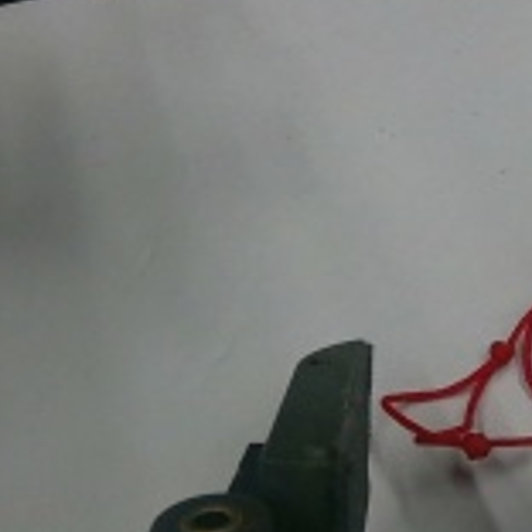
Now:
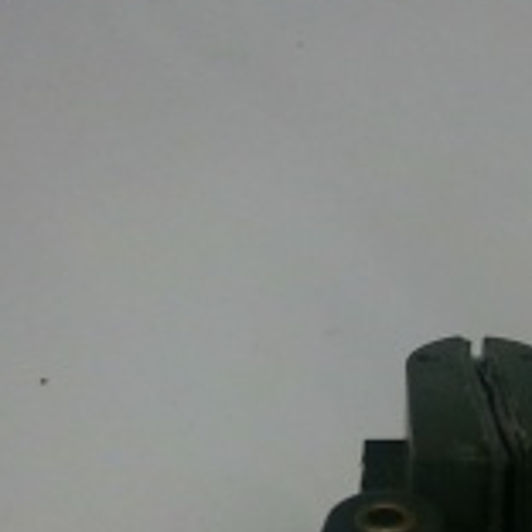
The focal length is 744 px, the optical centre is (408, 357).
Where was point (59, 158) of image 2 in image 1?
out of view
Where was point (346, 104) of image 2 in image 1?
out of view
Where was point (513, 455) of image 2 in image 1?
on the gripper
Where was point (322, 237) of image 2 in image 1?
out of view
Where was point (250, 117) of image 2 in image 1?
out of view
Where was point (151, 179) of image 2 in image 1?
out of view
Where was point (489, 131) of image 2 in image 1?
out of view
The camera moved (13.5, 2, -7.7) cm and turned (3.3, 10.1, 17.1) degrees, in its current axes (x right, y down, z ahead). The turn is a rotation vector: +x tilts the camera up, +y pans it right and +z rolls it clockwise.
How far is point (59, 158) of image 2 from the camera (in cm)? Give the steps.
Same point in image 1: out of view, so can't triangulate
Depth by eye ≈ 24.6 cm
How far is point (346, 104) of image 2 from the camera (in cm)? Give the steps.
Same point in image 1: out of view, so can't triangulate
Depth by eye ≈ 24.8 cm
